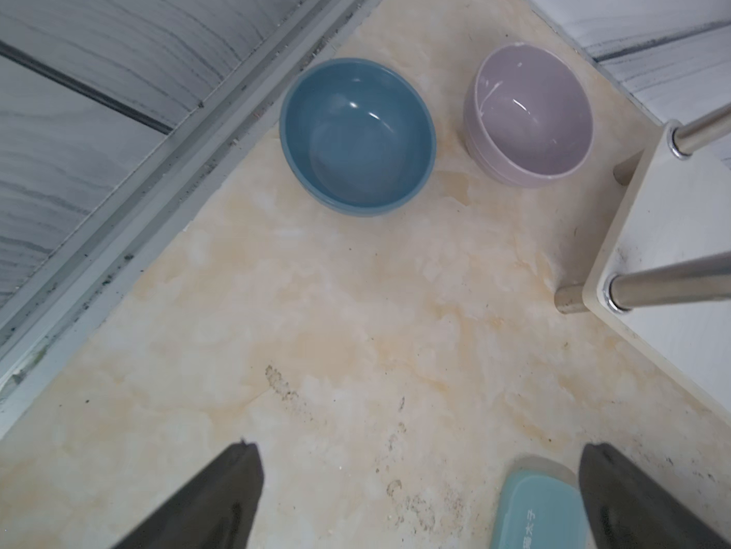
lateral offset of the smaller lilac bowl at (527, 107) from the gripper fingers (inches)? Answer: Right by 4.3 in
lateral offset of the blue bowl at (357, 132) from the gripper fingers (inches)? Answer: Left by 1.7 in
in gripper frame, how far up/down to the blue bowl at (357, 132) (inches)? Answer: Up by 1.7 in
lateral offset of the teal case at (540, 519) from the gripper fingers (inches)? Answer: Right by 4.2 in
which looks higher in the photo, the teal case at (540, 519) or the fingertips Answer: The fingertips
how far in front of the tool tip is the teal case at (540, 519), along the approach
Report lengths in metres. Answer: 0.101 m
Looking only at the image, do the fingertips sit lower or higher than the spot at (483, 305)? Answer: Lower
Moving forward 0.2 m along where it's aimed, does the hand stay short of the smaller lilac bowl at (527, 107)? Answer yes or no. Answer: Yes
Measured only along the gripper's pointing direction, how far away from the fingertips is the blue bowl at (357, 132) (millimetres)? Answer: 245 mm
